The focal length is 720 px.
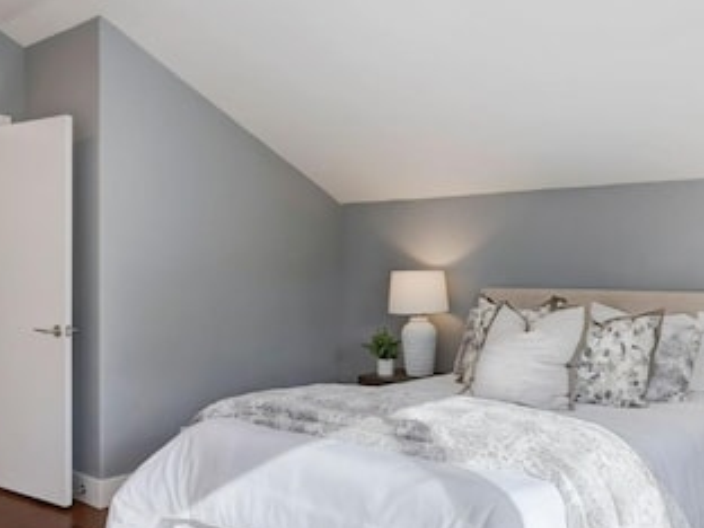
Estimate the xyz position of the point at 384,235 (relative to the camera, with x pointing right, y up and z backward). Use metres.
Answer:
(0.25, 0.20, -5.15)

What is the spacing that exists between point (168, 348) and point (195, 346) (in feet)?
0.60

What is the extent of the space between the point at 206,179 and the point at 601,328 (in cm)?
259

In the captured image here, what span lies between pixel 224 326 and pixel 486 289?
167cm

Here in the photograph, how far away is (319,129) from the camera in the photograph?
452cm

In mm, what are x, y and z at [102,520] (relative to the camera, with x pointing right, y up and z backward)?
(-1243, -1316, -3907)

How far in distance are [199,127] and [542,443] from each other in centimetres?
317

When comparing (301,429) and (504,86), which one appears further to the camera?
(504,86)

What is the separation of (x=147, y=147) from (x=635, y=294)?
2.84 m

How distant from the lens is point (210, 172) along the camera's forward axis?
4.64 meters

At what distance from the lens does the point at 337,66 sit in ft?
12.5

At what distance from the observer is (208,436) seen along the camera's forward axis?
8.78 ft

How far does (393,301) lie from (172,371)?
1.38 metres

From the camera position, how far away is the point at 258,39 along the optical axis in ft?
12.7

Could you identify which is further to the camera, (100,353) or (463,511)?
(100,353)

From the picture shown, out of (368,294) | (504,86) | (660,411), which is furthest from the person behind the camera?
(368,294)

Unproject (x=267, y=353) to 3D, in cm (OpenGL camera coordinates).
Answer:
(-54, -60, -497)

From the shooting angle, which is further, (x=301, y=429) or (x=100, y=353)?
(x=100, y=353)

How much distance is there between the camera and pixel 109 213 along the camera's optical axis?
4170 millimetres

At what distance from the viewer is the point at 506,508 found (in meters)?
1.76

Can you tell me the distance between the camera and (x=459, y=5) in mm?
3043

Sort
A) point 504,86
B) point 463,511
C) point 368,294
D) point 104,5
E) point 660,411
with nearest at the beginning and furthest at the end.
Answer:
point 463,511 < point 660,411 < point 504,86 < point 104,5 < point 368,294

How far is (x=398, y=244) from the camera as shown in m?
5.07
